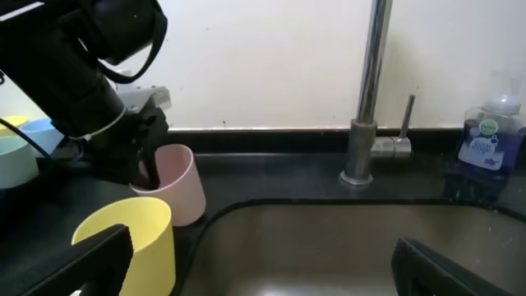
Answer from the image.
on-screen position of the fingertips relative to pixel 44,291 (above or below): above
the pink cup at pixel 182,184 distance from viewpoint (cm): 29.3
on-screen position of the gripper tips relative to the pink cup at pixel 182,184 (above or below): below
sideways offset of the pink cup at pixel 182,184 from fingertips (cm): left by 9.0
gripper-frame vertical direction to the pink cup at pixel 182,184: down
